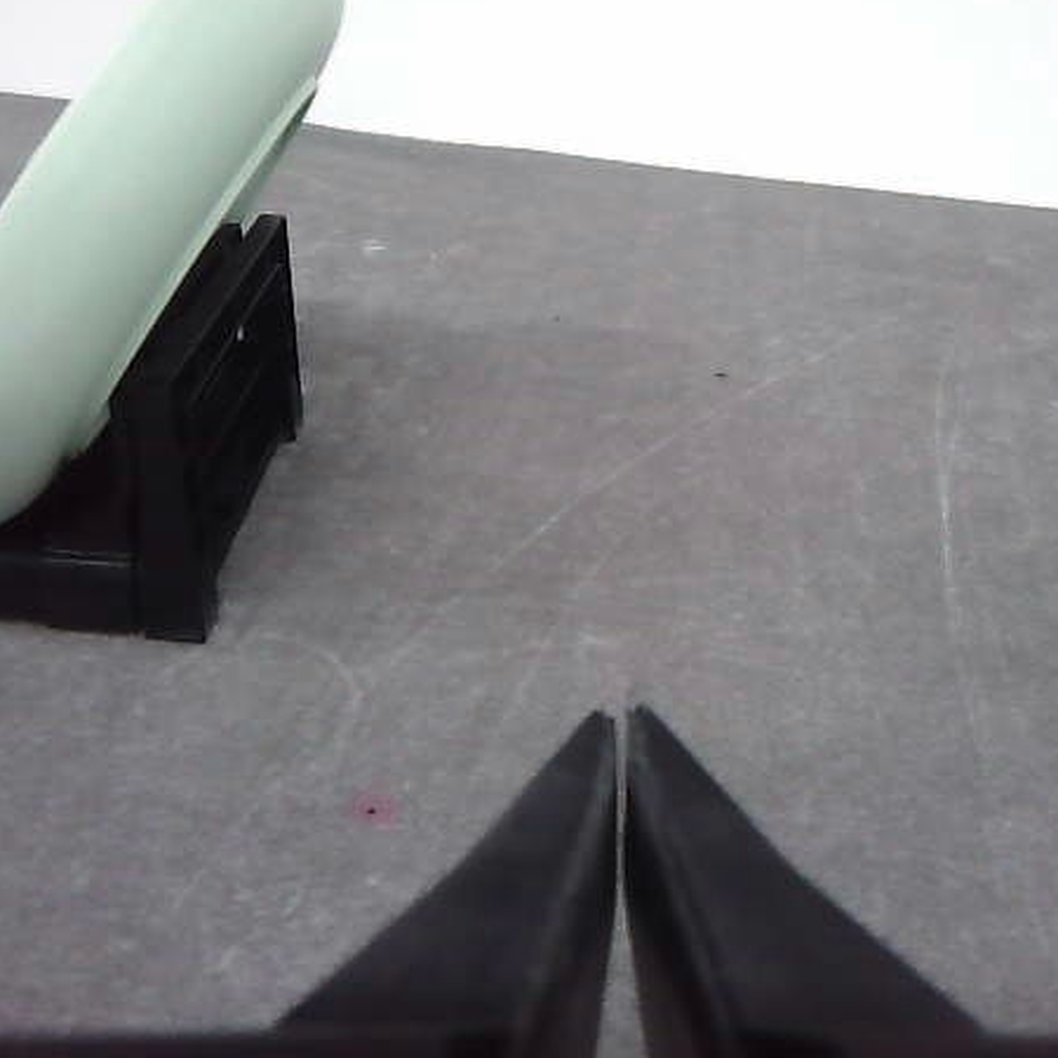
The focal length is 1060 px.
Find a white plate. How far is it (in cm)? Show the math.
Location: (182, 128)
Endpoints: (21, 178), (178, 282)
Apparent size = √((178 - 21)² + (282 - 178)²) = 188 px
True size ≈ 3.9 cm
Distance from the camera = focal length · true size / apparent size = 1060 · 3.9 / 188 = 22.0 cm
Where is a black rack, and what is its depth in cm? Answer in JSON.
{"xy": [123, 541], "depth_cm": 27.9}
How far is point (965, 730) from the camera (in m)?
0.292
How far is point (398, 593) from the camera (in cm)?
31.4
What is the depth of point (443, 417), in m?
0.400
